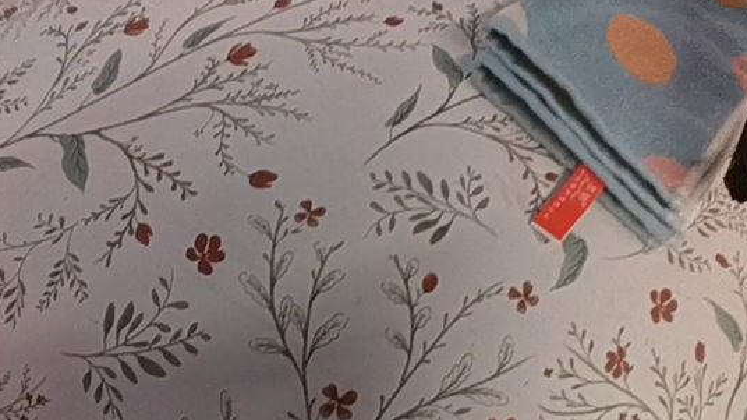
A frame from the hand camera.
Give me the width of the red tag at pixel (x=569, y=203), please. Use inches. 0.6 inches
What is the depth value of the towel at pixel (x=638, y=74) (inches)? 8.1 inches
